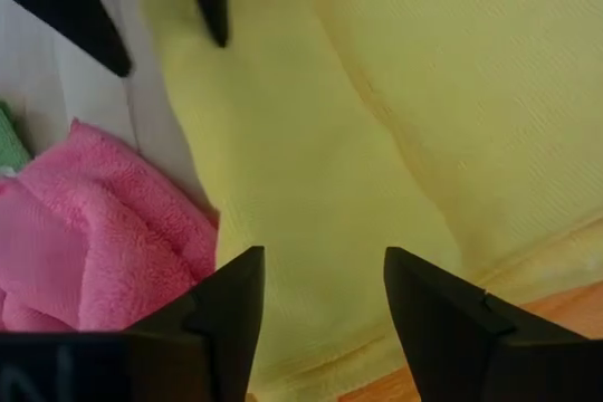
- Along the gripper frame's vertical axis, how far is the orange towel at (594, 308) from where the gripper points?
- down: 2.8 cm
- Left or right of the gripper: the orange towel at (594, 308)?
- right
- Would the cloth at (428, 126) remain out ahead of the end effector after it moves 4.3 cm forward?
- yep
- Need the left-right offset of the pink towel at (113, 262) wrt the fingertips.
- left: 8.6 cm
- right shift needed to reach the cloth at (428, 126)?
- yep
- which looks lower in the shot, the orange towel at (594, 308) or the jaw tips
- the orange towel at (594, 308)
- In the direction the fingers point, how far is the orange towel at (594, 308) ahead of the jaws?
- 1.8 cm
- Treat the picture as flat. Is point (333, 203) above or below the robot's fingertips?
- above
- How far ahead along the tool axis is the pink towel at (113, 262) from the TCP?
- 3.4 cm
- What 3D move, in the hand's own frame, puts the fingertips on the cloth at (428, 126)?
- right: 4.9 cm, up: 3.2 cm, forward: 7.2 cm
